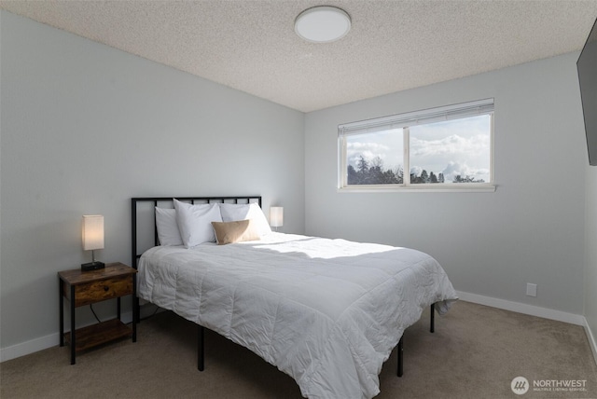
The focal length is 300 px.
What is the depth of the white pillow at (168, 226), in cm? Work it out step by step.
Opposite edges: (165, 208), (171, 246)
True size ≈ 36.9 cm
Apparent size = sqrt((171 - 165)^2 + (246 - 208)^2) = 38 px
Depth = focal length * true size / apparent size = 300 * 36.9 / 38 = 291.3 cm
